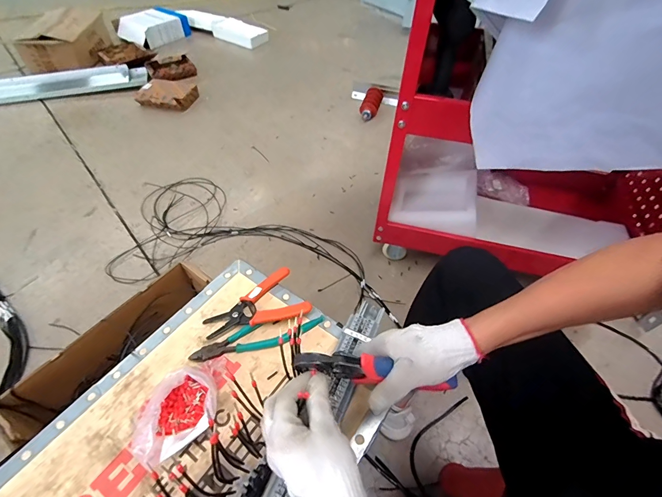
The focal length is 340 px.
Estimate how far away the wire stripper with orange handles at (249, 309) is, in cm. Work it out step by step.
Opposite edges: (205, 324), (287, 267)
Actual span ≈ 14.6 cm
Span in the image = sqrt((287 - 205)^2 + (324 - 267)^2) = 100 px
Distance from the camera = focal length * actual span / span in the image = 340 * 14.6 / 100 = 49.6 cm
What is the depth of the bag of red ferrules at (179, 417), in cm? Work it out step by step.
Opposite edges: (130, 449), (215, 379)
Actual span ≈ 12.9 cm
Span in the image = sqrt((215 - 130)^2 + (449 - 379)^2) = 110 px
Distance from the camera = focal length * actual span / span in the image = 340 * 12.9 / 110 = 39.9 cm
